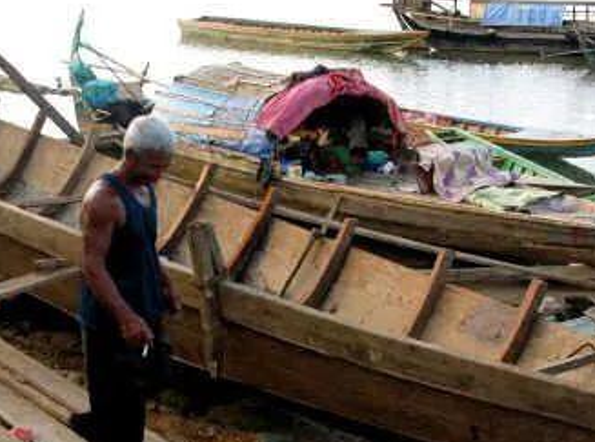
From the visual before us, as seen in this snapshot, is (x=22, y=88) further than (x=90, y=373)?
Yes

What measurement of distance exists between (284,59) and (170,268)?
2549cm

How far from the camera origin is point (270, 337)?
222 inches

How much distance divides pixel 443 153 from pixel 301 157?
4.86ft

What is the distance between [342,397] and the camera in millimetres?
5553

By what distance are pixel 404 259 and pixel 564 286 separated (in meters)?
1.68

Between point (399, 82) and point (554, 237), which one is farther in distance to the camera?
point (399, 82)

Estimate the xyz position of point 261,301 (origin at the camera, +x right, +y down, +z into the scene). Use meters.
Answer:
(-0.19, 0.42, 5.55)

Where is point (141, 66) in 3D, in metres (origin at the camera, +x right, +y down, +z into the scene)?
(-4.38, -4.32, 29.73)

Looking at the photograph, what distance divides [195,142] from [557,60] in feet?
69.7

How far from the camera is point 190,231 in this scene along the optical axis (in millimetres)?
5551

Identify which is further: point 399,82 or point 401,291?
point 399,82

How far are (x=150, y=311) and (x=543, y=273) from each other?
531cm

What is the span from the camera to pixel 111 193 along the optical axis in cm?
397

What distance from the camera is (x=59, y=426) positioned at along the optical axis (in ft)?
16.3

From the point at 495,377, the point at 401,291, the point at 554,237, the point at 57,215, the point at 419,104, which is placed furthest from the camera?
the point at 419,104

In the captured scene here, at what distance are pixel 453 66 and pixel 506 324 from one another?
25919mm

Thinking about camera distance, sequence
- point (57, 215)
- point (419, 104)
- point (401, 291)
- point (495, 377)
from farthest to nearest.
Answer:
1. point (419, 104)
2. point (57, 215)
3. point (401, 291)
4. point (495, 377)

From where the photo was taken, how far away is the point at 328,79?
11004 mm

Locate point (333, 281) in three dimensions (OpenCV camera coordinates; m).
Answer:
(0.21, 0.35, 6.17)

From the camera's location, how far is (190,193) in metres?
7.45

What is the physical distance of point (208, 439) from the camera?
6148 millimetres

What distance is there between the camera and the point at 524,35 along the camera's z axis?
30.7m
